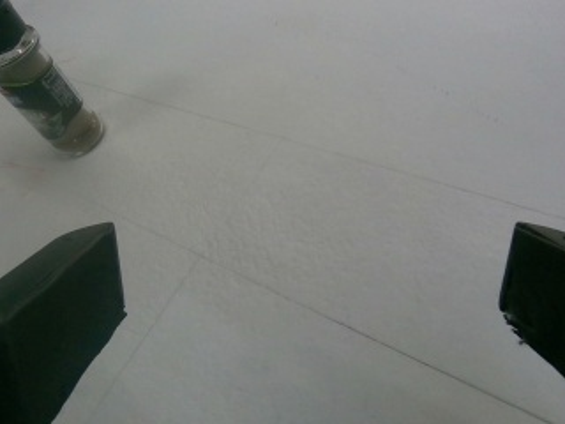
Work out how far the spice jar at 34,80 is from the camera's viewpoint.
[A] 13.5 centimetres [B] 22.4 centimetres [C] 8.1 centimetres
[B] 22.4 centimetres
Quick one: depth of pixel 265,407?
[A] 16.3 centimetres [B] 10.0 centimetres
[A] 16.3 centimetres
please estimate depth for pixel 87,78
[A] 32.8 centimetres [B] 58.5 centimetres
[A] 32.8 centimetres
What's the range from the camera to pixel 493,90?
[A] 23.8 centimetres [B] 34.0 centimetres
[A] 23.8 centimetres
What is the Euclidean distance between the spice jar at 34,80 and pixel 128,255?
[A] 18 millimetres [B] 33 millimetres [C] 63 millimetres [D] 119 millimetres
[D] 119 millimetres
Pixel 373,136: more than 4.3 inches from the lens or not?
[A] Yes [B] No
[A] Yes
